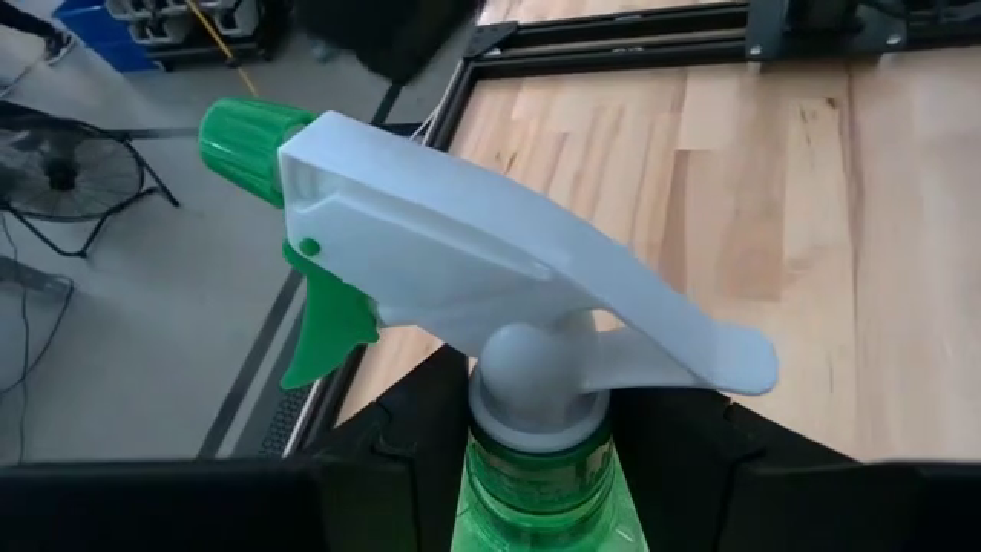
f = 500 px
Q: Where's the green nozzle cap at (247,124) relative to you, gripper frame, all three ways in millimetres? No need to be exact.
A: Left: 47 millimeters, up: 52 millimeters, back: 19 millimeters
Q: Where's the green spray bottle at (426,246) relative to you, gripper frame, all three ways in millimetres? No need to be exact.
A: Left: 20 millimeters, up: 36 millimeters, back: 28 millimeters
